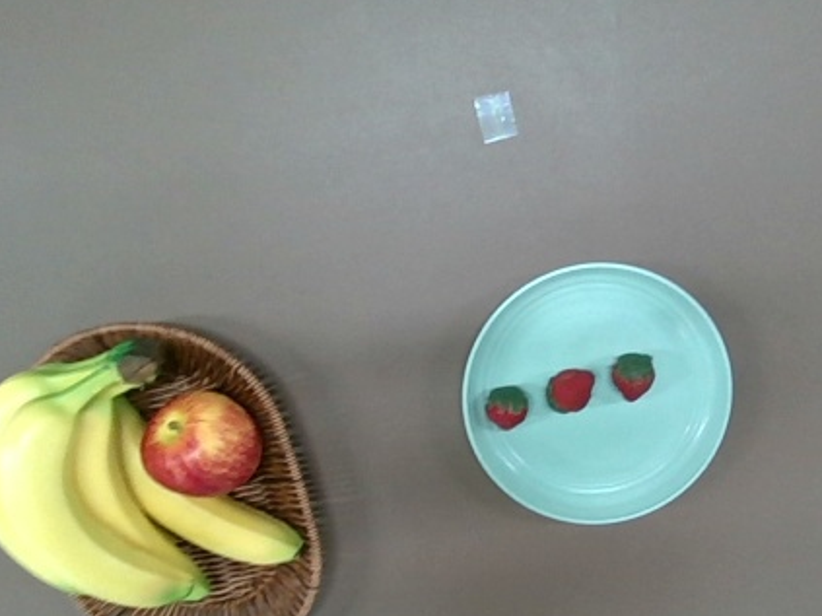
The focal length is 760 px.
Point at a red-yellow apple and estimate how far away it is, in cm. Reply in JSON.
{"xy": [199, 442], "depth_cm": 51.1}
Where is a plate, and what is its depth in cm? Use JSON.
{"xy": [605, 465], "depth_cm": 58.5}
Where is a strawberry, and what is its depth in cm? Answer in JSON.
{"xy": [632, 370], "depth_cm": 54.5}
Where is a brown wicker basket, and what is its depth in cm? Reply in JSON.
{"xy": [255, 607], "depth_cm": 61.0}
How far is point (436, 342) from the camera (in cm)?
56.3
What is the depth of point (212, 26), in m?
0.50
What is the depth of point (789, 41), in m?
0.51
